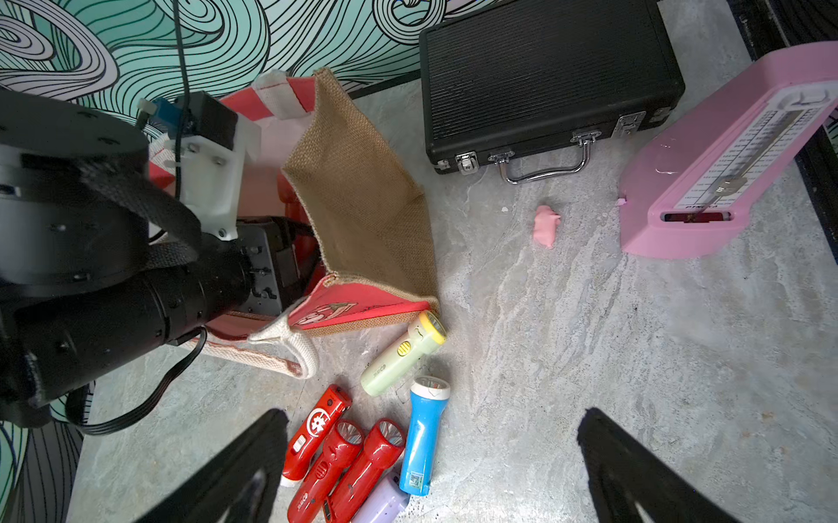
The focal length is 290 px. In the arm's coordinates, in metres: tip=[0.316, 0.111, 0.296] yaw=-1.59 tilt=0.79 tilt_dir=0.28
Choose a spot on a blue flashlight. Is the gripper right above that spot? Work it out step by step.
Blue flashlight: at (432, 389)
Where the gripper would land: (493, 372)
Gap right in the picture ≈ -0.066 m
Gap up in the picture ≈ -0.017 m
Picture right, in the arm's axes = (cos(yaw), sin(yaw)) = (cos(-1.59), sin(-1.59)) = (-0.019, -1.000)
Picture up, in the arm's axes = (-sin(yaw), cos(yaw)) = (1.000, -0.019)
Move = gap right × picture right + gap up × picture up = -0.066 × (-0.019, -1.000) + (-0.017) × (1.000, -0.019) = (-0.016, 0.066) m
Goal = tip + move = (0.316, 0.111) + (-0.016, 0.066) = (0.300, 0.177) m
Distance to move = √((-0.016)² + 0.066²) = 0.068 m
Lined up (within 0.02 m)? 0.068 ≥ 0.02, so no
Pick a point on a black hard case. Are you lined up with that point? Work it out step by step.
Black hard case: at (537, 69)
Where the gripper would land: (493, 372)
Gap right in the picture ≈ 0.078 m
Gap up in the picture ≈ 0.348 m
Picture right, in the arm's axes = (cos(yaw), sin(yaw)) = (cos(-1.59), sin(-1.59)) = (-0.019, -1.000)
Picture up, in the arm's axes = (-sin(yaw), cos(yaw)) = (1.000, -0.019)
Move = gap right × picture right + gap up × picture up = 0.078 × (-0.019, -1.000) + 0.348 × (1.000, -0.019) = (0.347, -0.085) m
Goal = tip + move = (0.316, 0.111) + (0.347, -0.085) = (0.663, 0.026) m
Distance to move = √(0.347² + (-0.085)²) = 0.357 m
Lined up (within 0.02 m)? 0.357 ≥ 0.02, so no
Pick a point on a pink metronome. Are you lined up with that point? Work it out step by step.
Pink metronome: at (694, 182)
Where the gripper would land: (493, 372)
Gap right in the picture ≈ 0.186 m
Gap up in the picture ≈ 0.155 m
Picture right, in the arm's axes = (cos(yaw), sin(yaw)) = (cos(-1.59), sin(-1.59)) = (-0.019, -1.000)
Picture up, in the arm's axes = (-sin(yaw), cos(yaw)) = (1.000, -0.019)
Move = gap right × picture right + gap up × picture up = 0.186 × (-0.019, -1.000) + 0.155 × (1.000, -0.019) = (0.151, -0.189) m
Goal = tip + move = (0.316, 0.111) + (0.151, -0.189) = (0.467, -0.078) m
Distance to move = √(0.151² + (-0.189)²) = 0.242 m
Lined up (within 0.02 m)? 0.242 ≥ 0.02, so no
